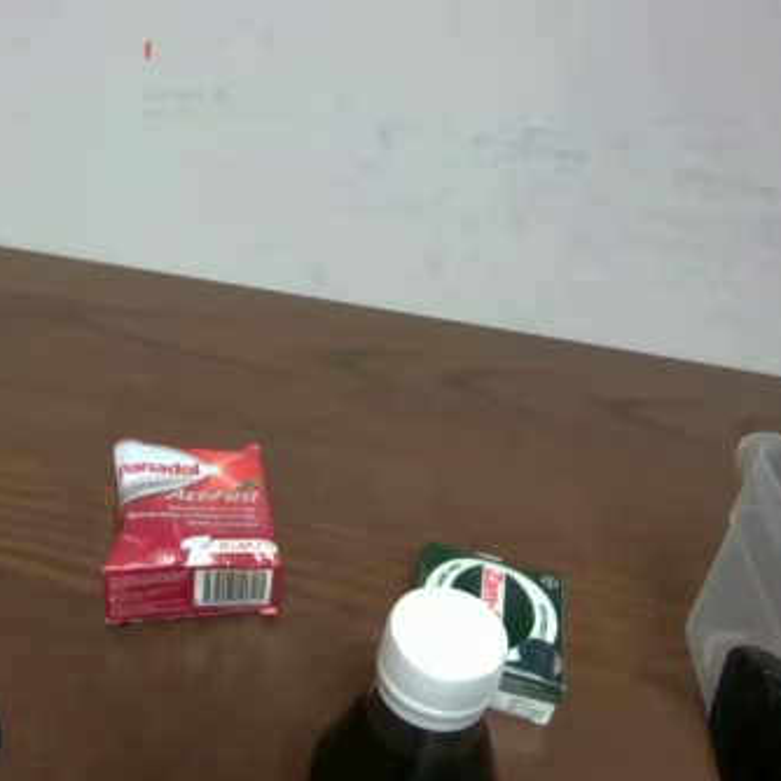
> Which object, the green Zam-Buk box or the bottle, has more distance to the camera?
the green Zam-Buk box
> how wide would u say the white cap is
1.1 inches
